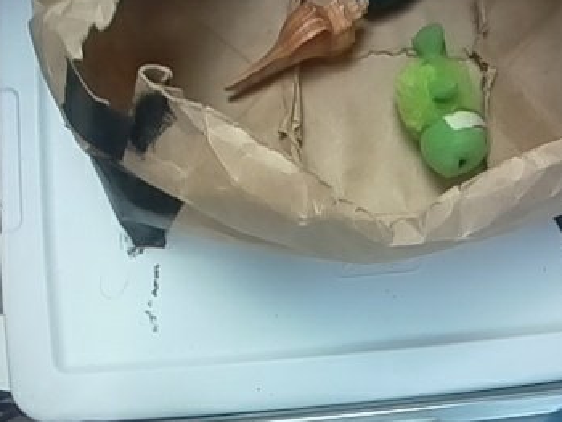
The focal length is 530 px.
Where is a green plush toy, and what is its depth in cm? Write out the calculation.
Position in the image: (435, 93)
Opposite edges: (405, 123), (474, 84)
Size in the image = √((474 - 405)² + (123 - 84)²) = 79 px
Real size ≈ 3.7 cm
Distance from the camera = focal length × real size / size in the image = 530 × 3.7 / 79 = 24.8 cm
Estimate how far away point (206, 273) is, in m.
0.27
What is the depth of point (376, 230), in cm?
15.9
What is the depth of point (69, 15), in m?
0.17
